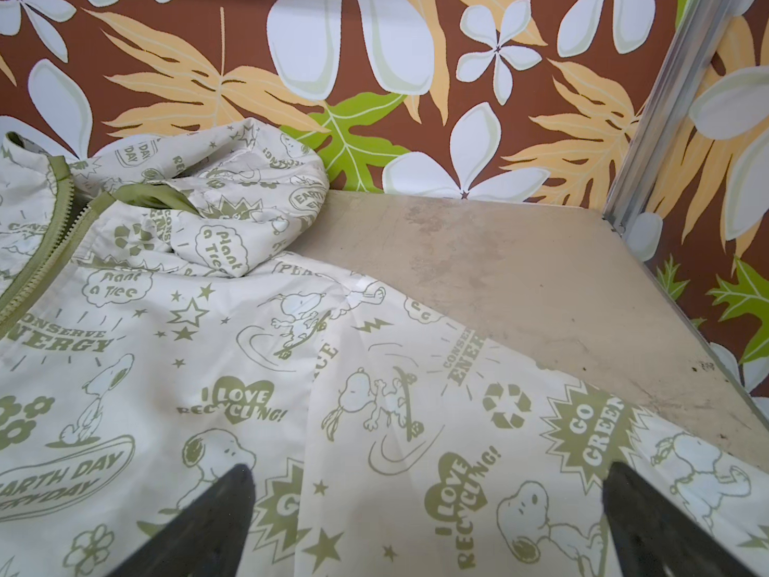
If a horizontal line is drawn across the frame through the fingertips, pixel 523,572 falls below it.
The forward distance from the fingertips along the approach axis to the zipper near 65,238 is 0.20 metres.
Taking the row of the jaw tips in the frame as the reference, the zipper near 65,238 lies above it.
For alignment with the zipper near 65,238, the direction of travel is left.
